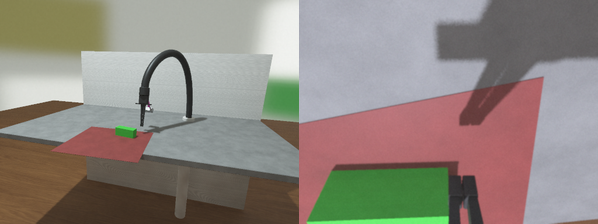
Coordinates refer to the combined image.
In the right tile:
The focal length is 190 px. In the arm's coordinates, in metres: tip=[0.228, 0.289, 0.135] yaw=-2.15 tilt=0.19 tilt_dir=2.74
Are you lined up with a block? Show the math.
Block: at (384, 197)
Where the gripper would land: (455, 130)
Offset right in the picture ≈ -0.061 m
Offset up in the picture ≈ -0.051 m
Picture right, in the arm's axes = (cos(yaw), sin(yaw)) = (cos(-2.15), sin(-2.15)) = (-0.547, -0.837)
Picture up, in the arm's axes = (-sin(yaw), cos(yaw)) = (0.837, -0.547)
Move = offset right · picture right + offset up · picture up = -0.061 · (-0.547, -0.837) + (-0.051) · (0.837, -0.547) = (-0.009, 0.079) m
New position = tip + move = (0.228, 0.289) + (-0.009, 0.079) = (0.219, 0.368) m
Distance to move = √((-0.009)² + 0.079²) = 0.080 m
Lined up (within 0.02 m)? 0.080 ≥ 0.02, so no
